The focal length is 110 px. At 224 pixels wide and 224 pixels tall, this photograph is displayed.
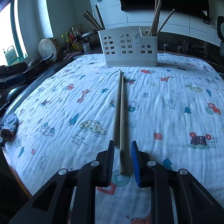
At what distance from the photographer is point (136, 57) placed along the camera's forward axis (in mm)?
308

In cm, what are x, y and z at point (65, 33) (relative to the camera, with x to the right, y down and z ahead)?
(-51.7, -83.7, 83.1)

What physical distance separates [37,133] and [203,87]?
0.421 metres

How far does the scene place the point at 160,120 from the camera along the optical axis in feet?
0.511

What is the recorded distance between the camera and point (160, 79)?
242mm

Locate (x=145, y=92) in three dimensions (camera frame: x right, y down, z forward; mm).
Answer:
(69, -40, 212)

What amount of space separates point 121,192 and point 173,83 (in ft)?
0.825

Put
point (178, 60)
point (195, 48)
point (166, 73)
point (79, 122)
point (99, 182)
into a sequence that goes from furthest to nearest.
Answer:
point (195, 48) > point (178, 60) > point (166, 73) > point (79, 122) > point (99, 182)

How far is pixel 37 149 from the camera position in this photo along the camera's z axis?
0.527ft

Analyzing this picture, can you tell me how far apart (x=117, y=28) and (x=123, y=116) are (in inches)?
11.07

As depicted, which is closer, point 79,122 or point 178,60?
point 79,122

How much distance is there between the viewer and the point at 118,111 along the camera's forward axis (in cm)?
18.4

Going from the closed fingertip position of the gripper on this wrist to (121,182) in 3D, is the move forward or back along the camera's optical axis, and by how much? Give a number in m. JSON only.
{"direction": "back", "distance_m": 0.023}

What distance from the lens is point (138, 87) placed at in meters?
0.229

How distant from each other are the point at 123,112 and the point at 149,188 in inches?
4.77

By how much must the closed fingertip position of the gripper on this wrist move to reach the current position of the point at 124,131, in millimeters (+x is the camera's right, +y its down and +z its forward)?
(5, -15, 26)

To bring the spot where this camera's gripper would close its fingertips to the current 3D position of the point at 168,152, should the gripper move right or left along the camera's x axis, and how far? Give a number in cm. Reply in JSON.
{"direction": "right", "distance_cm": 5.9}

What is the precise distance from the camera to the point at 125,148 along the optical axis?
0.134m

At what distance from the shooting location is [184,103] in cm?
17.0

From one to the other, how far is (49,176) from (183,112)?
0.244 m

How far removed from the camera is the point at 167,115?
0.520 ft

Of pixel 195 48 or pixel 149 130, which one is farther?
pixel 195 48

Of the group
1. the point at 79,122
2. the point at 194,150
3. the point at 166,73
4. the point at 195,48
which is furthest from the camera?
the point at 195,48

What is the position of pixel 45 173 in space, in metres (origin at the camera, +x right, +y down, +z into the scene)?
(-0.109, 0.094, 0.123)

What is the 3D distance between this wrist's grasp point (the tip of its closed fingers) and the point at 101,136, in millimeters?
42

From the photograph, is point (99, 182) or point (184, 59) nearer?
point (99, 182)

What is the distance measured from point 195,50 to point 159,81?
75.9 centimetres
